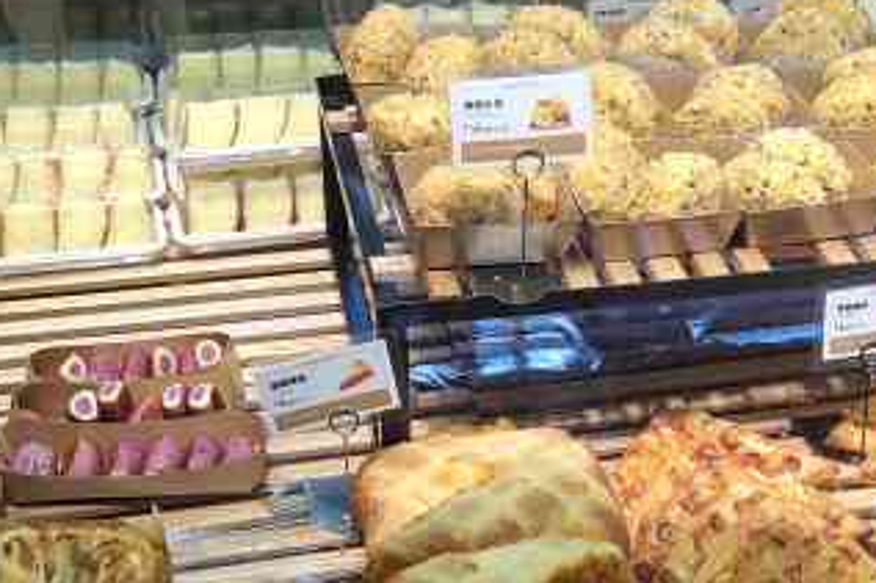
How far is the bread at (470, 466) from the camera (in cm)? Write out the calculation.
Opposite edges: (355, 509), (592, 452)
Physical size ≈ 16.7 cm
Size in pixels = sqrt((592 - 355)^2 + (509 - 452)^2) = 244 px
Focal length ≈ 1400 px
Depth = focal length * physical size / size in pixels = 1400 * 16.7 / 244 = 95.8 cm
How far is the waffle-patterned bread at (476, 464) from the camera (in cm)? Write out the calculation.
Opposite edges: (355, 503), (589, 448)
Physical size ≈ 16.5 cm
Size in pixels = sqrt((589 - 355)^2 + (503 - 448)^2) = 240 px
Depth = focal length * physical size / size in pixels = 1400 * 16.5 / 240 = 96.2 cm
